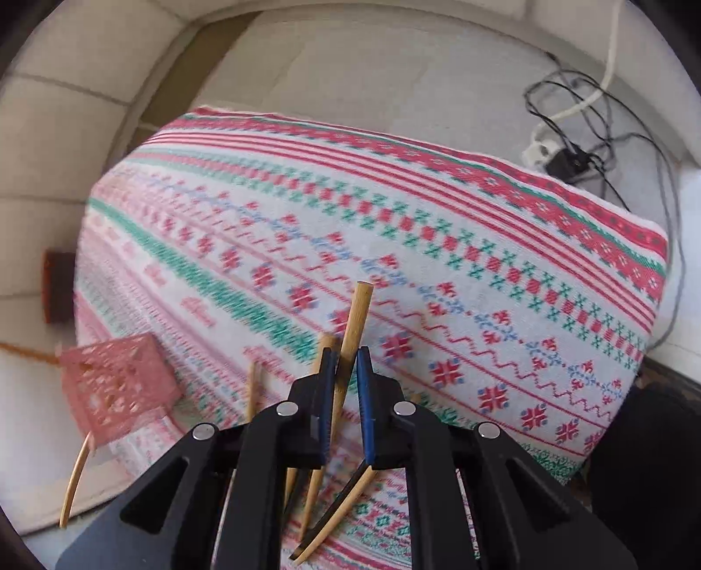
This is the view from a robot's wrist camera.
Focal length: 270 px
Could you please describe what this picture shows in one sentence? A dark two-fingered gripper is held over several thin wooden sticks on a patterned cloth, with a pink container to the left and tangled cables on the floor beyond.
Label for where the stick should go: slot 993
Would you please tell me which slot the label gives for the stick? The label says the stick should go in slot 993.
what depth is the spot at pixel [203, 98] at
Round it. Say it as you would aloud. Fifty-three centimetres.
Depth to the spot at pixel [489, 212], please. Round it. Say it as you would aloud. Eleven centimetres.
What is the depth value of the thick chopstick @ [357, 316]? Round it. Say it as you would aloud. Eleven centimetres.
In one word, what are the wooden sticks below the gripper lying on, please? Cloth
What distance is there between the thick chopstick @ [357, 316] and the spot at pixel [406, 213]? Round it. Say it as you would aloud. Five centimetres.
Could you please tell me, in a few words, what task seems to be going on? Picking up wooden sticks
